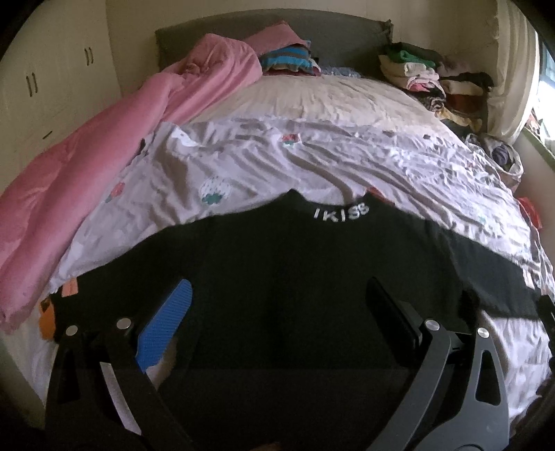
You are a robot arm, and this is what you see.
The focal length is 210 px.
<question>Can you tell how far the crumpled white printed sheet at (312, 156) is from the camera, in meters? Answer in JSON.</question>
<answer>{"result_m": 0.444}</answer>
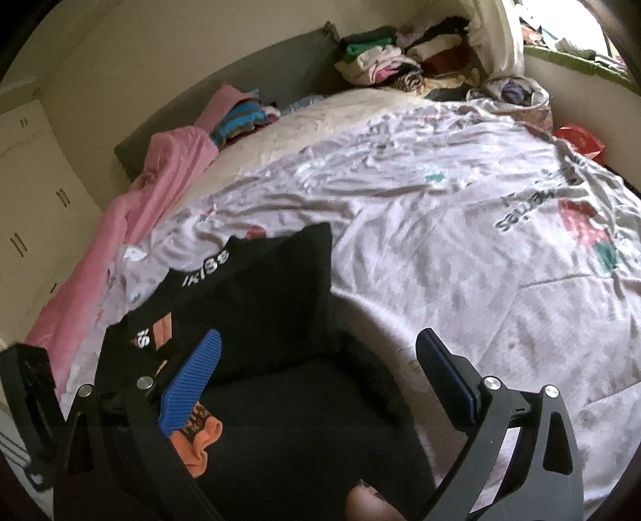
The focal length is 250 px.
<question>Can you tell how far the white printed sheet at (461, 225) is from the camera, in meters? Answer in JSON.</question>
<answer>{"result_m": 0.229}</answer>
